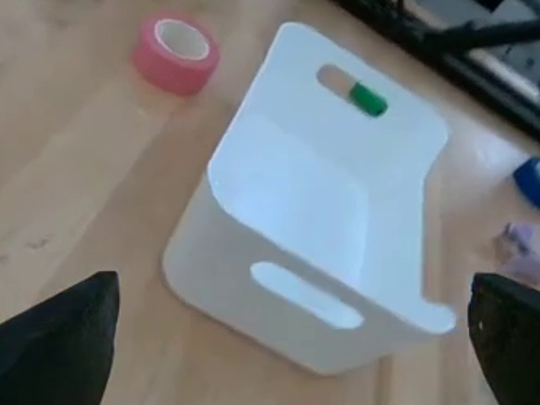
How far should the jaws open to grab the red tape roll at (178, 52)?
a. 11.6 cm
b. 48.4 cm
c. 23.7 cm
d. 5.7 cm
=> d.
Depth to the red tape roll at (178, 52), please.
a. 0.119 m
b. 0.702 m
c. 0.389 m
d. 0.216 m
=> c.
